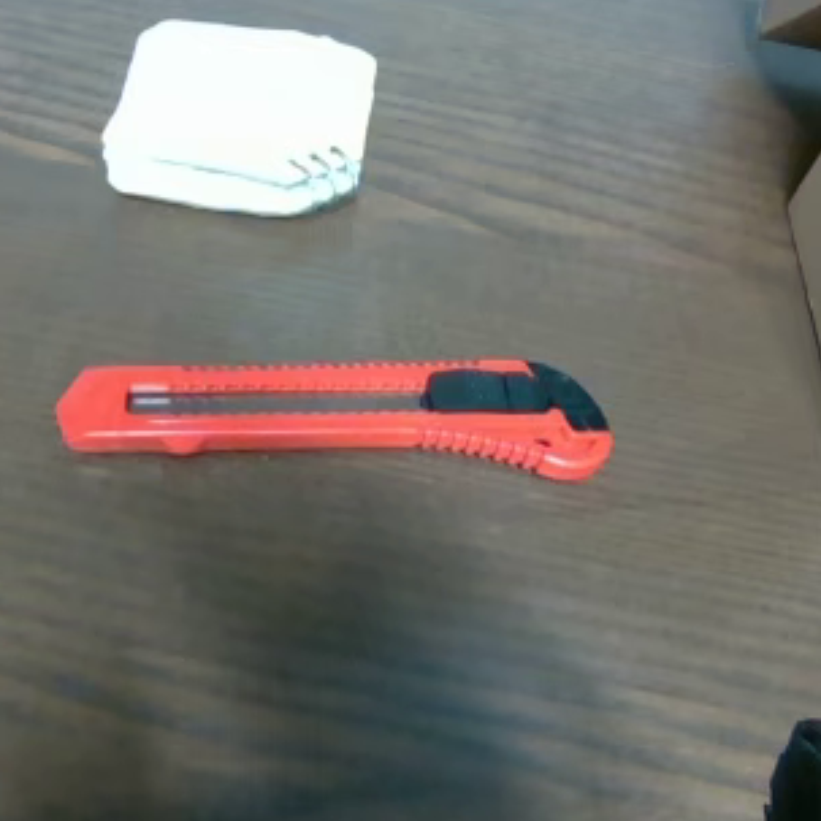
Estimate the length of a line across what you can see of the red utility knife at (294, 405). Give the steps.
True size ~ 14.3 cm
Edge pixels: (69, 393), (605, 423)
Size in the image = sqrt((605 - 69)**2 + (423 - 393)**2) = 537 px
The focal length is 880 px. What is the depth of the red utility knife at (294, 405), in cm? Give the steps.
Depth = focal length * true size / size in the image = 880 * 14.3 / 537 = 23.4 cm
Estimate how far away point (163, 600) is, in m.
0.208
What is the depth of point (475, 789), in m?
0.194
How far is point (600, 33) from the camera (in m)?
0.379
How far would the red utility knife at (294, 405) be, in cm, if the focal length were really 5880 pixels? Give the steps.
Depth = focal length * true size / size in the image = 5880 * 14.3 / 537 = 156.6 cm
